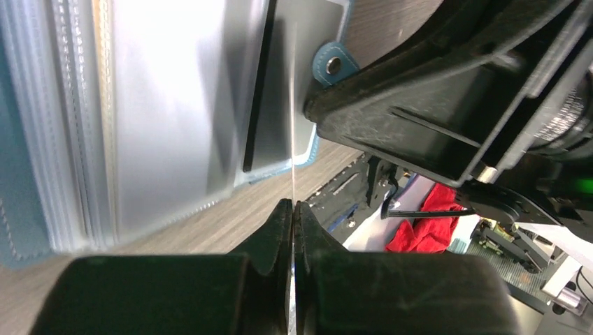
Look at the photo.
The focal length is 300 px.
Along the camera's viewing axis, the spot at pixel (505, 121) is 13.9 cm out.
The estimated depth of the spot at pixel (280, 138) from the camera is 16.2 cm.
The photo places the spot at pixel (311, 201) at a depth of 23.8 cm.
Seen from the camera, the spot at pixel (94, 218) lies at a depth of 10.0 cm.
The spot at pixel (296, 63) lies at roughly 14.4 cm from the camera.
By my estimate, the spot at pixel (533, 172) is 26.2 cm from the camera.
The distance between the lens and the spot at pixel (423, 163) is 15.9 cm.
